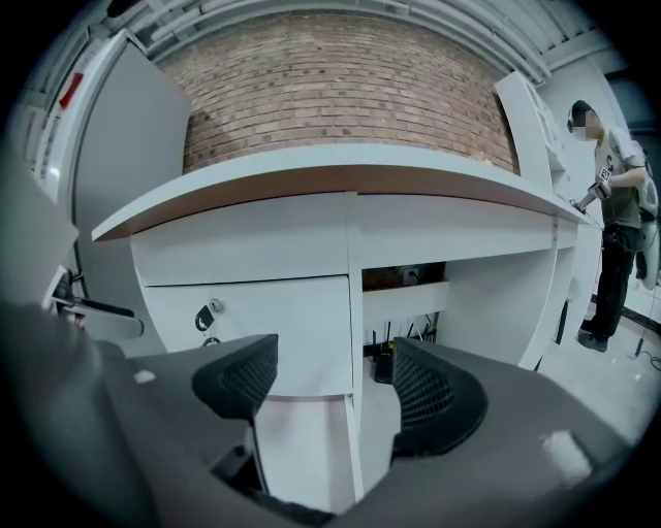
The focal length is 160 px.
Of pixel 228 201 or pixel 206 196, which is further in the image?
pixel 228 201

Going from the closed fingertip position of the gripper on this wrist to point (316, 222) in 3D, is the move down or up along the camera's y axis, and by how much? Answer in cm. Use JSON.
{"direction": "up", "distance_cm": 8.7}

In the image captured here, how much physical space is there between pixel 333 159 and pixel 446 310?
809mm

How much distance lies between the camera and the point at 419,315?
62.9cm

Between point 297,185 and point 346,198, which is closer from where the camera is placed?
point 297,185

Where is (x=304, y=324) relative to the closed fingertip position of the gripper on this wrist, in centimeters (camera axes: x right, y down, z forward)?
(-2.3, 1.5, 4.9)

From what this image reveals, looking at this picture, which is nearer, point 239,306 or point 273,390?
point 239,306

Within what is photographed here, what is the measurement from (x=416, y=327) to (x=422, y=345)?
794mm

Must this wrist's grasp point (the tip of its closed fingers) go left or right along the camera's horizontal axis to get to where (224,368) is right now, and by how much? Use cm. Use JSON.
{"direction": "left", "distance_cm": 3.4}

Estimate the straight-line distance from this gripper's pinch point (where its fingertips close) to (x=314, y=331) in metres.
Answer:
0.06

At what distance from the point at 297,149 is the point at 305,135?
0.72 meters

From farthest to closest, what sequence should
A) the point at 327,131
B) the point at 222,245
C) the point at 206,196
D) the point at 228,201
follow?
the point at 327,131
the point at 222,245
the point at 228,201
the point at 206,196

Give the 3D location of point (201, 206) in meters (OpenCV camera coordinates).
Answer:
(-0.116, -0.047, 0.111)

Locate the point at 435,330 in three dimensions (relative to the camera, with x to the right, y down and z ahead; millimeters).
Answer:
(539, 372, 696)

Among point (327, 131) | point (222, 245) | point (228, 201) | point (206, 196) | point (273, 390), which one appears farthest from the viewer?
point (327, 131)

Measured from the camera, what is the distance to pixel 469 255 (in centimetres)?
16.7

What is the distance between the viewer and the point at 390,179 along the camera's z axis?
0.329 ft

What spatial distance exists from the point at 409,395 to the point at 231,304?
174 mm

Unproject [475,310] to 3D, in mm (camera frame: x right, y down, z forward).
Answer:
(527, 189, 443)

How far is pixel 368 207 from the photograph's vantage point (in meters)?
0.15

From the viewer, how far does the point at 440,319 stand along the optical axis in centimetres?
65.6

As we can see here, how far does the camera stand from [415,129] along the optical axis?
0.59 meters

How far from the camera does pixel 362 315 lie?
0.516 ft

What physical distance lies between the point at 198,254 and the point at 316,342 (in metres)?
0.16

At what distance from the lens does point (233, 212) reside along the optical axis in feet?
0.43

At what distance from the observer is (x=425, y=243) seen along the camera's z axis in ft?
0.52

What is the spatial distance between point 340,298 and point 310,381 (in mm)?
130
